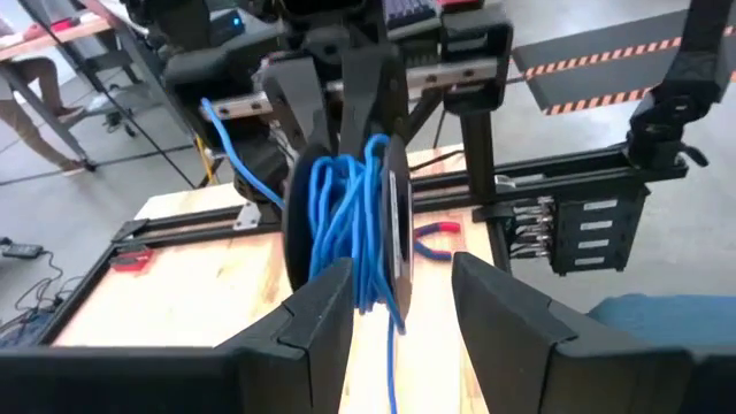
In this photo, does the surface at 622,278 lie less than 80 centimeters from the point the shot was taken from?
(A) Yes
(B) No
(B)
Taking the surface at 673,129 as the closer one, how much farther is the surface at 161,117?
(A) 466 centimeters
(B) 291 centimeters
(B)
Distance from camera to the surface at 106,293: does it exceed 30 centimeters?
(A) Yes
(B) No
(A)
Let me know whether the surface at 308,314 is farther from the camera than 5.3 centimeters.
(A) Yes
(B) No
(A)
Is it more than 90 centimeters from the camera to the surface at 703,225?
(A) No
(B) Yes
(B)
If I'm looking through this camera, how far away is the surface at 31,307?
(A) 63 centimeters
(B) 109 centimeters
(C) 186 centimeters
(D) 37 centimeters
(C)
